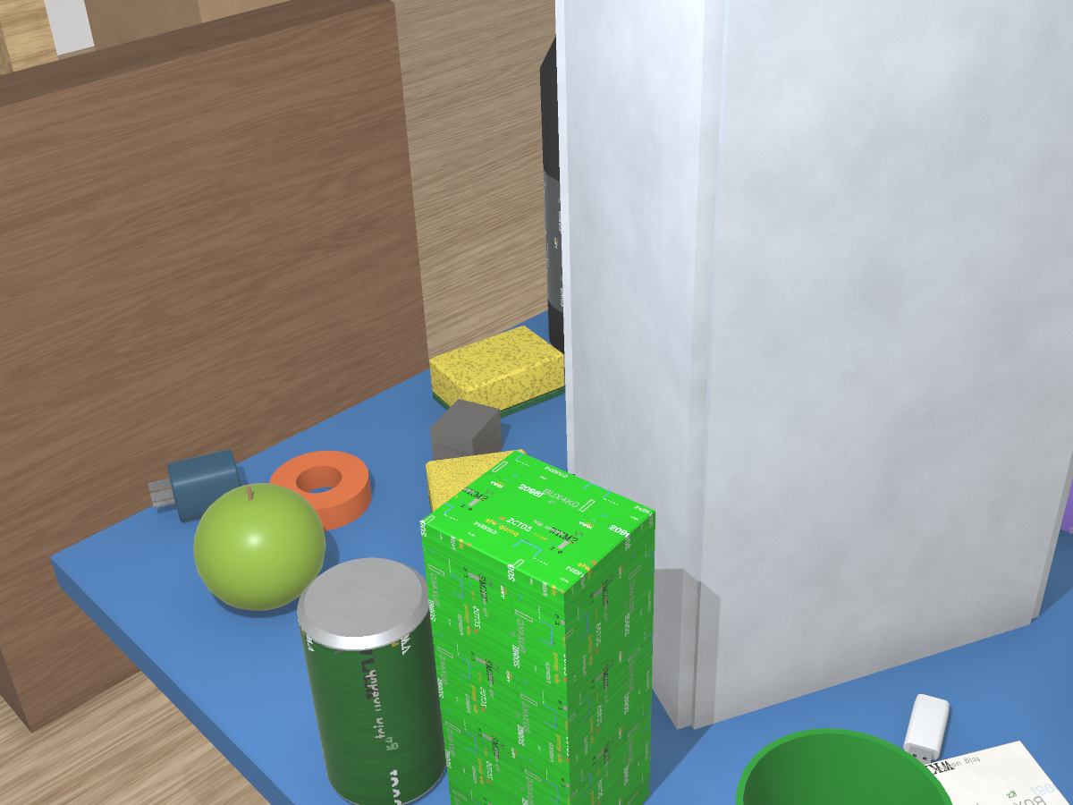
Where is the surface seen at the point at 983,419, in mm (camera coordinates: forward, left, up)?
(646, -232, -9)

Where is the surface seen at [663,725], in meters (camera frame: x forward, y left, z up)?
(0.697, -0.071, -0.181)

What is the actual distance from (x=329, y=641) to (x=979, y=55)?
0.393 m

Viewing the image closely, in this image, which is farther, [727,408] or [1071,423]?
[1071,423]

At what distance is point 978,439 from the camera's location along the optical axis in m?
0.652

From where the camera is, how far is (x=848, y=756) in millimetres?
544

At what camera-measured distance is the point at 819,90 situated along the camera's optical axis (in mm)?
510

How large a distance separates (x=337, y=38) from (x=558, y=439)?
109.4cm

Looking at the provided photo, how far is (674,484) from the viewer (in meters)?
0.616

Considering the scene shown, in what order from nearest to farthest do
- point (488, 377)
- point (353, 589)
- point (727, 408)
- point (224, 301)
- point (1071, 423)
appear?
point (727, 408), point (353, 589), point (1071, 423), point (488, 377), point (224, 301)

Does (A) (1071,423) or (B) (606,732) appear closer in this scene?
(B) (606,732)

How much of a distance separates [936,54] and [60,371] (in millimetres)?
1453

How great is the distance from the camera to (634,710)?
1.983 feet

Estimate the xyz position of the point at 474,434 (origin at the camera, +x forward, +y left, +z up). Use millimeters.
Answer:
(883, 44, -23)

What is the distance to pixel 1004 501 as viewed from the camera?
0.686 metres

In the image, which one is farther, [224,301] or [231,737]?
[224,301]

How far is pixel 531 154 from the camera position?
3.821m

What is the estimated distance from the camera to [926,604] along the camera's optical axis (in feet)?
2.325

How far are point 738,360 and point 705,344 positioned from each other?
0.018 m

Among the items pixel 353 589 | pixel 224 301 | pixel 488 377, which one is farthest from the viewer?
pixel 224 301

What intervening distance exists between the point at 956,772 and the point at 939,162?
0.305 m

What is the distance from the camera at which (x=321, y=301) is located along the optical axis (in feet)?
6.526

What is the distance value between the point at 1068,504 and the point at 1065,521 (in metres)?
0.014
